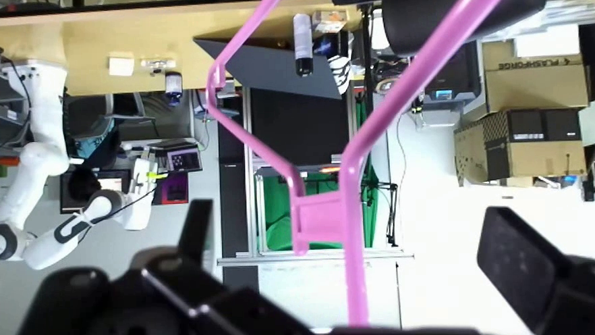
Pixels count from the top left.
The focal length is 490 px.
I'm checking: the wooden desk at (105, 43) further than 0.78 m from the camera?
yep
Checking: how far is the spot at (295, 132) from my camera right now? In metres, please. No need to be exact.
2.6
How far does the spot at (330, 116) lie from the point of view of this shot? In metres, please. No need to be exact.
2.6
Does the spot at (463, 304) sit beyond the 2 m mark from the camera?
yep
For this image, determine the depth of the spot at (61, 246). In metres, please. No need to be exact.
1.6
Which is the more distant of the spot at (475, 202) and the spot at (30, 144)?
spot at (475, 202)
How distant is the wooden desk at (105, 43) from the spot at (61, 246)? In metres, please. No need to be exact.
0.7
